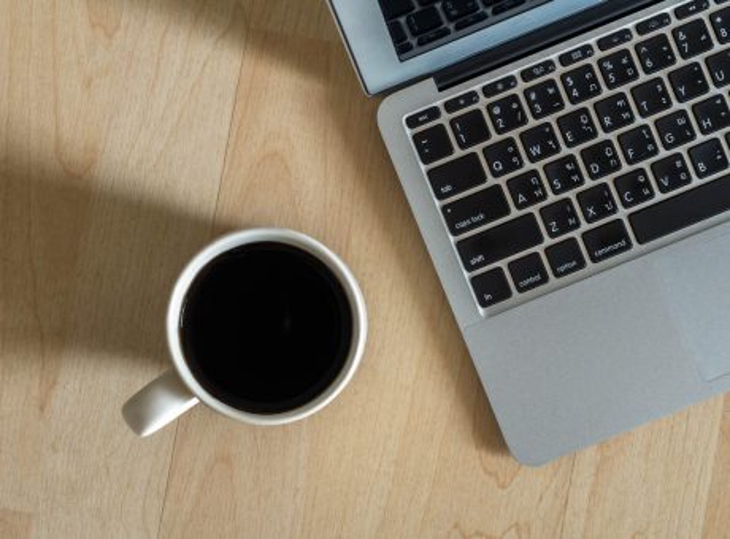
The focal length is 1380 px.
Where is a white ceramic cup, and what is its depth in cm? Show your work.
Location: (183, 378)
Opposite edges: (126, 419), (345, 267)
Size in pixels = sqrt((345 - 126)^2 + (419 - 267)^2) = 267 px
Real size ≈ 11.8 cm
Distance from the camera = focal length * real size / size in pixels = 1380 * 11.8 / 267 = 61.0 cm
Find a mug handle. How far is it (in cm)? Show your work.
Location: (157, 405)
Opposite edges: (127, 424), (186, 386)
Size in pixels = sqrt((186 - 127)^2 + (424 - 386)^2) = 70 px
Real size ≈ 3.1 cm
Distance from the camera = focal length * real size / size in pixels = 1380 * 3.1 / 70 = 61.1 cm
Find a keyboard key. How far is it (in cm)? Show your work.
Location: (500, 243)
Opposite edges: (461, 257), (538, 227)
Size in pixels = sqrt((538 - 461)^2 + (257 - 227)^2) = 83 px
Real size ≈ 4.0 cm
Distance from the camera = focal length * real size / size in pixels = 1380 * 4.0 / 83 = 66.5 cm
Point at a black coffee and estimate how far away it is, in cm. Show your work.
Location: (265, 327)
Opposite edges: (181, 332), (351, 322)
Size in pixels = sqrt((351 - 181)^2 + (332 - 322)^2) = 170 px
Real size ≈ 7.9 cm
Distance from the camera = focal length * real size / size in pixels = 1380 * 7.9 / 170 = 64.1 cm
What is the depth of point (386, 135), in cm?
66.6
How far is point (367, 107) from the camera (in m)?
0.69
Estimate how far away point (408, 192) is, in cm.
66.6
